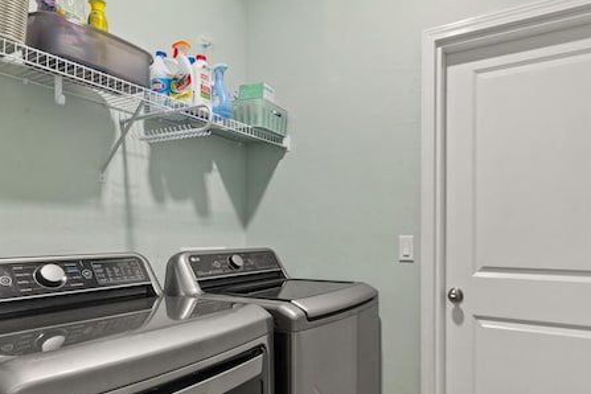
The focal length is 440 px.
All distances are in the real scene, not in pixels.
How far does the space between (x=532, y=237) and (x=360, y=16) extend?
125 centimetres

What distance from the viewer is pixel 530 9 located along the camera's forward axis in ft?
5.51

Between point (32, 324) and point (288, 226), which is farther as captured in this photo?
point (288, 226)

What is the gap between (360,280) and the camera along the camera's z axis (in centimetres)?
198

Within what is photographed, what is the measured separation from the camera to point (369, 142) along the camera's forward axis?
2.02m

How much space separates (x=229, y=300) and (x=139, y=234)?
0.61 metres

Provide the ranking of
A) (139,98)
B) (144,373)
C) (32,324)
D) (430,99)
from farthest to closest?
(430,99)
(139,98)
(32,324)
(144,373)

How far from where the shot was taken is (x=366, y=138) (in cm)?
202

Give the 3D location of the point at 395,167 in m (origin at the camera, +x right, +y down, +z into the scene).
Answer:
(0.45, -0.13, 1.94)

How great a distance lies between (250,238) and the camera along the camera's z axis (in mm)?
2328

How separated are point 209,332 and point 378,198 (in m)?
1.17

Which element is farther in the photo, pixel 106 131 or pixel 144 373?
pixel 106 131

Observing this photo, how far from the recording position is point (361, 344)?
5.45ft

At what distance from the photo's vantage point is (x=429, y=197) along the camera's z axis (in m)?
1.82

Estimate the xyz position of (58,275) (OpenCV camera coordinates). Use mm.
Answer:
(-665, 225, 1254)

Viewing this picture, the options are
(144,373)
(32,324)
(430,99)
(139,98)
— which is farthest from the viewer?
(430,99)

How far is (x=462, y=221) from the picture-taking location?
185cm

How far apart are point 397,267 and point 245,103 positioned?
102 cm

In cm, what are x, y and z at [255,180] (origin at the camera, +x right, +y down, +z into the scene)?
(-21, -8, 234)

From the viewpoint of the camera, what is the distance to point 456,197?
187 cm

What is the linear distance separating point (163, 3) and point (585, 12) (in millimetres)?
1678

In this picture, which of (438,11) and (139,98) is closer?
(139,98)

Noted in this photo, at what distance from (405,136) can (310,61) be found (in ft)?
2.13
